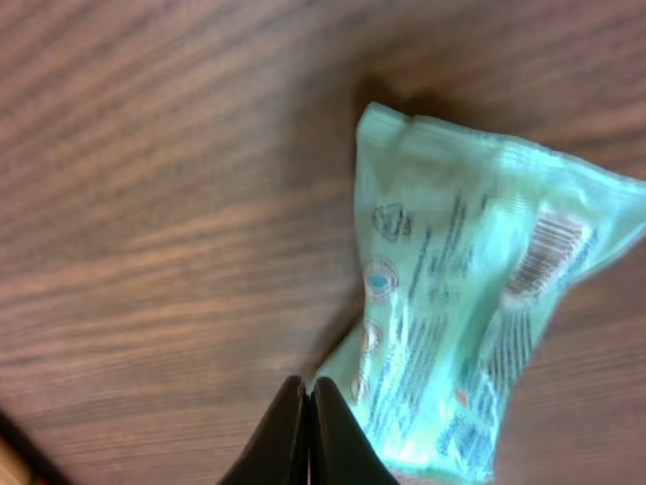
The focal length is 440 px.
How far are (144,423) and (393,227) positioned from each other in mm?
163

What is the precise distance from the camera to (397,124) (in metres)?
0.130

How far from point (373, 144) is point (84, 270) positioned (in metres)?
0.126

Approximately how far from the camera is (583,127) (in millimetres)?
132

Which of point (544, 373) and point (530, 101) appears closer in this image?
point (530, 101)

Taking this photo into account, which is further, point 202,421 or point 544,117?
point 202,421

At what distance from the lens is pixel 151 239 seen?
163 millimetres

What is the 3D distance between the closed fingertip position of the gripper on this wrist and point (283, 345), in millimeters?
85

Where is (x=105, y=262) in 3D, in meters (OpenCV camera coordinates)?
(-0.086, 0.008, 0.170)

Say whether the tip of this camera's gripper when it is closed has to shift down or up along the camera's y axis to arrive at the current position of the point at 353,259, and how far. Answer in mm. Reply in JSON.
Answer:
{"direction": "up", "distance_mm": 28}

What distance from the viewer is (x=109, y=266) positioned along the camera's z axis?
0.170 meters

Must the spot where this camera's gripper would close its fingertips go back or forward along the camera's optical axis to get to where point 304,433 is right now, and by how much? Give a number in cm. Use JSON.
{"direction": "back", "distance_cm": 1.8}

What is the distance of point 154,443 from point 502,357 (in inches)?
6.73

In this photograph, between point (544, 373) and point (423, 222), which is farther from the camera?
point (544, 373)

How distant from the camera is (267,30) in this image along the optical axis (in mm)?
128

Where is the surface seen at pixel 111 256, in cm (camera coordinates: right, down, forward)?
(-8.3, 0.6, 16.8)

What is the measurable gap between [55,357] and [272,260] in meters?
0.119

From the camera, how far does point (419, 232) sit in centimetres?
13.1

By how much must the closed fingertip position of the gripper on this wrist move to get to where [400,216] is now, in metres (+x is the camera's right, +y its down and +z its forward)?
(0.026, -0.042, 0.035)

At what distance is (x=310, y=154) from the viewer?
0.143 meters

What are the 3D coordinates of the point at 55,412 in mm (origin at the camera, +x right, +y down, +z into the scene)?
(-135, 86, 213)

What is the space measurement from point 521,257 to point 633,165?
0.144ft

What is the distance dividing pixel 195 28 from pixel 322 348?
0.405 ft

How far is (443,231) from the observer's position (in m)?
0.130

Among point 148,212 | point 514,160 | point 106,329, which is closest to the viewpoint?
point 514,160

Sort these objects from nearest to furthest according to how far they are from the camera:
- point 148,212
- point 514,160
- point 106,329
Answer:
point 514,160
point 148,212
point 106,329

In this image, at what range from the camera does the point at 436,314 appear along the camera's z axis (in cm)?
14.1
